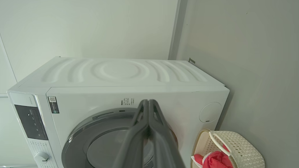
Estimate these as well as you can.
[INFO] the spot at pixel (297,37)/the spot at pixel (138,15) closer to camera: The spot at pixel (297,37).
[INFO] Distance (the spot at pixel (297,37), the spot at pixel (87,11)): 769 millimetres.
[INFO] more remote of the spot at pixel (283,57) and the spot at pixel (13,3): The spot at pixel (13,3).
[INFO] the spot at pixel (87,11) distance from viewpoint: 692 millimetres.
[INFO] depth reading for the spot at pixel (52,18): 668 millimetres.
